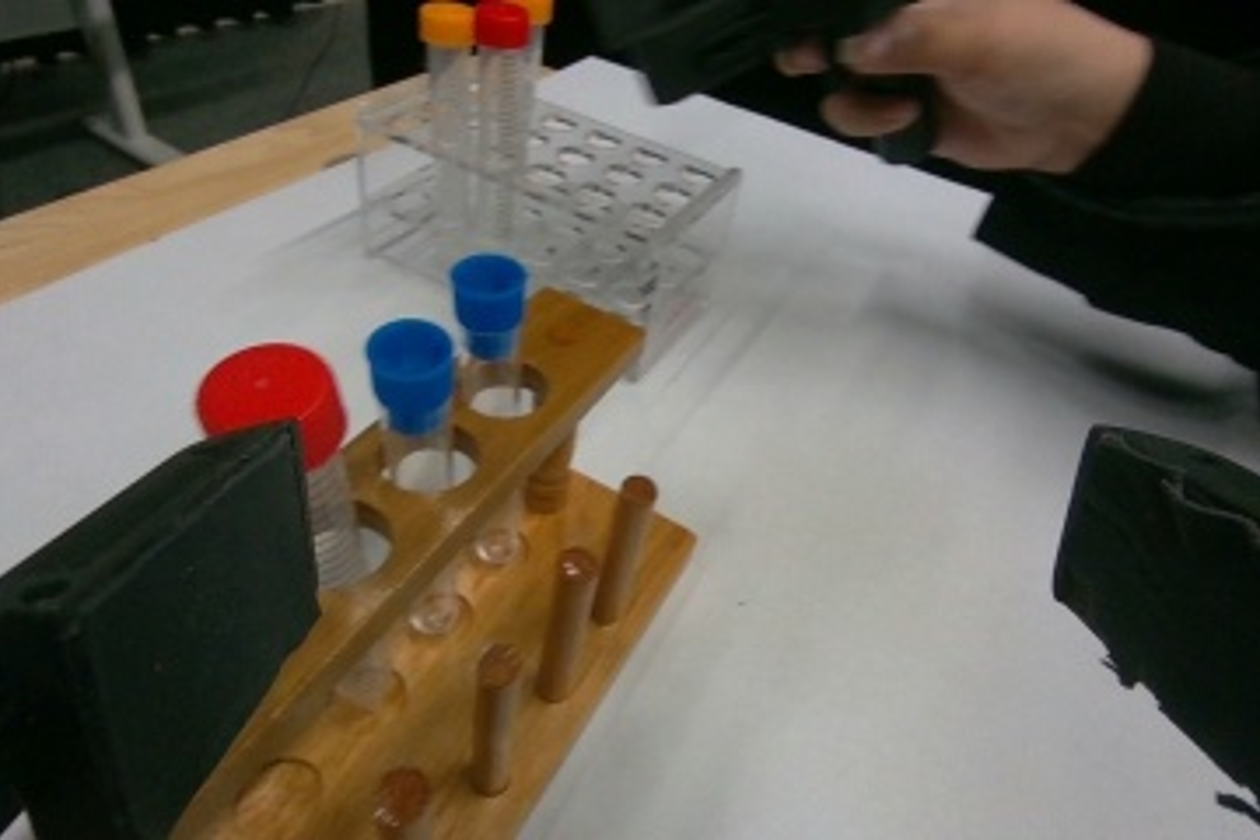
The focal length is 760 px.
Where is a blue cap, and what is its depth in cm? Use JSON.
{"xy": [407, 348], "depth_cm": 14.6}
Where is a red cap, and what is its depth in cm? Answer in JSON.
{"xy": [271, 383], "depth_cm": 11.5}
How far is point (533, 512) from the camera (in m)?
0.25
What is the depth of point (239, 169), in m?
0.46
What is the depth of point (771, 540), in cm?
28.0
